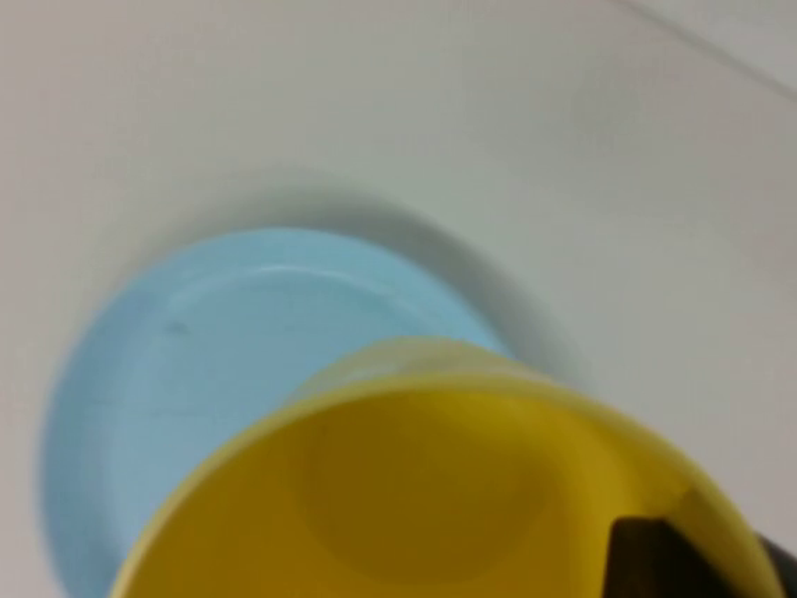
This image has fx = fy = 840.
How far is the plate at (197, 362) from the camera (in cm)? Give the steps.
Physical size ≈ 16.9 cm
Edge pixels: (41, 503), (408, 260)
Apparent size = √((408 − 41)² + (503 − 260)²) = 440 px
Distance = focal length × physical size ÷ apparent size = 840 × 16.9 ÷ 440 = 32.3 cm
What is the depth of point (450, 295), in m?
0.325
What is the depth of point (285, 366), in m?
0.328
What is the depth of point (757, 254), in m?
0.316
